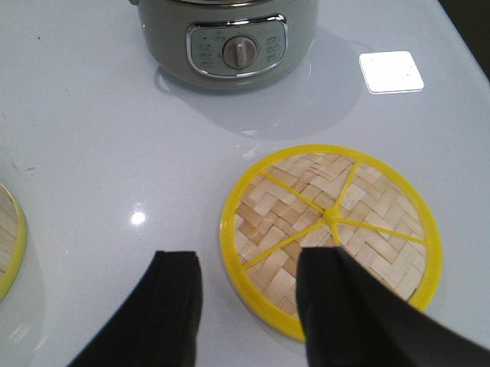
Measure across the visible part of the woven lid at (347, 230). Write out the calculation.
Real span ≈ 22.1 cm
Edge pixels: (224, 262), (428, 210)
Span in the image = √((428 - 224)² + (262 - 210)²) = 211 px
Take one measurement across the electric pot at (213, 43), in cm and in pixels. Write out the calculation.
Real span ≈ 21.6 cm
Edge pixels: (148, 44), (310, 44)
Span in the image = 310 - 148 = 162 px
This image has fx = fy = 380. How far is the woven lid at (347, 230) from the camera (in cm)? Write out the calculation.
Depth = focal length × real span / span in the image = 380 × 22.1 / 211 = 39.8 cm
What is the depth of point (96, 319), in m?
0.36
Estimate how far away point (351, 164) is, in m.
0.43
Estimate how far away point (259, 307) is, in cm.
34.6
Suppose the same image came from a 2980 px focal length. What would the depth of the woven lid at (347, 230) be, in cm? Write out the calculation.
Depth = focal length × real span / span in the image = 2980 × 22.1 / 211 = 312.1 cm
